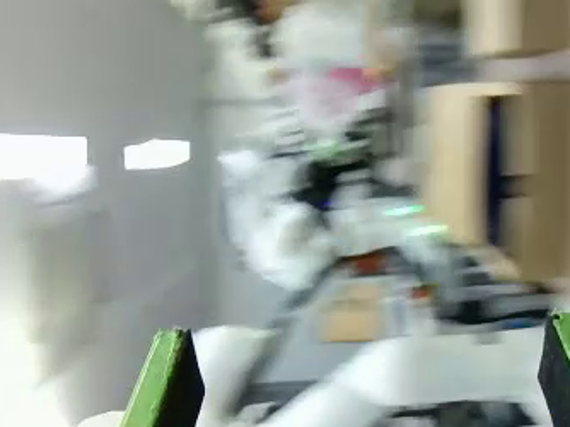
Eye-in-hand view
Distance of pixel x=188, y=229 relative to pixel x=36, y=410? Give it in cm. Reply in plain English.
=> The segment joining pixel x=36, y=410 and pixel x=188, y=229 has a length of 290 cm.
Estimate the distance from the camera to pixel x=202, y=321. Give it in cm. Reply in plain English.
=> From the lens, pixel x=202, y=321 is about 563 cm away.
Compute the norm of the vector from pixel x=17, y=287 to pixel x=185, y=115. Give it in cm. Reply in plain English.
=> As the crow flies, pixel x=17, y=287 to pixel x=185, y=115 is 310 cm.
Distance from camera: which is greater, pixel x=36, y=410 or pixel x=98, y=380? Reply in plain English.
=> Depth comparison of pixel x=36, y=410 and pixel x=98, y=380: the farther is pixel x=98, y=380.
Find how much deeper pixel x=185, y=115 is than pixel x=17, y=287 in this image. Give it in cm. Reply in plain English.
=> Compared with pixel x=17, y=287, pixel x=185, y=115 is farther from the lens by 283 cm.
Find the depth of pixel x=439, y=103. Give it in cm. Reply in plain English.
=> The scene depth at pixel x=439, y=103 is 102 cm.
Looking at this photo, what's the depth of pixel x=188, y=229? Give it in cm. Reply in plain English.
=> From the lens, pixel x=188, y=229 is about 551 cm away.
